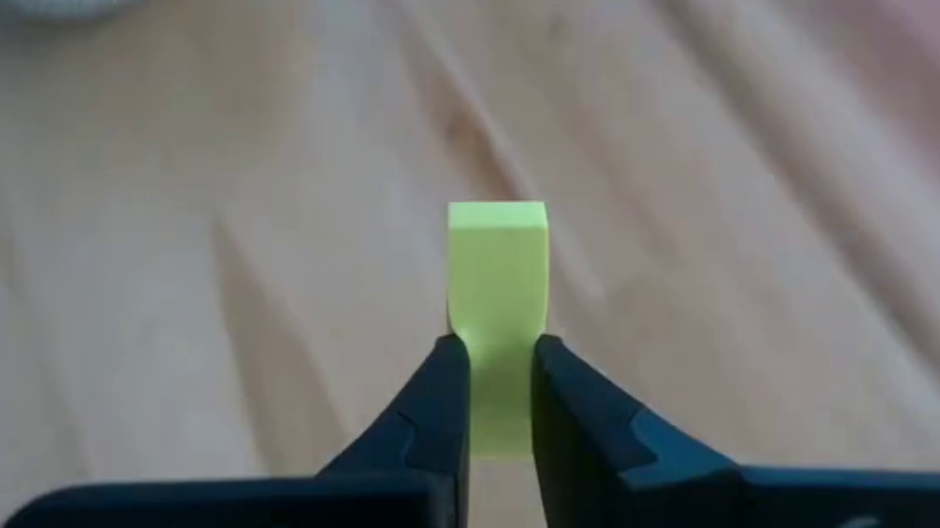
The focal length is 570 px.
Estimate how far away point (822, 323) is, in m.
0.19
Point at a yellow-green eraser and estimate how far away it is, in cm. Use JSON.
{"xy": [496, 229], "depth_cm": 9.7}
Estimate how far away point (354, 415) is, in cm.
18.9
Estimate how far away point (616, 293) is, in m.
0.20
